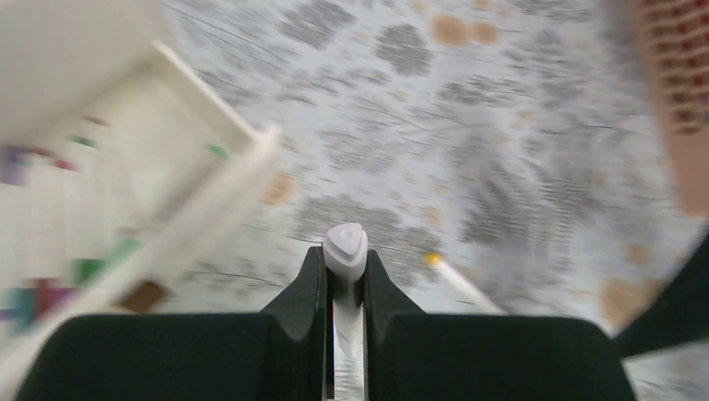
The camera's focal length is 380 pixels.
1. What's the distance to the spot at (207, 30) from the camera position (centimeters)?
34.4 cm
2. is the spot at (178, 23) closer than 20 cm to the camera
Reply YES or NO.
NO
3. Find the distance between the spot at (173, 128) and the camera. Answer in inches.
12.2 in
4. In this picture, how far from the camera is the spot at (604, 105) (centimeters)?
40.4 cm
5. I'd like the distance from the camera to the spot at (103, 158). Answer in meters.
0.283 m
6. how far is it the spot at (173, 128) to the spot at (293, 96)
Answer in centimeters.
10.6 cm
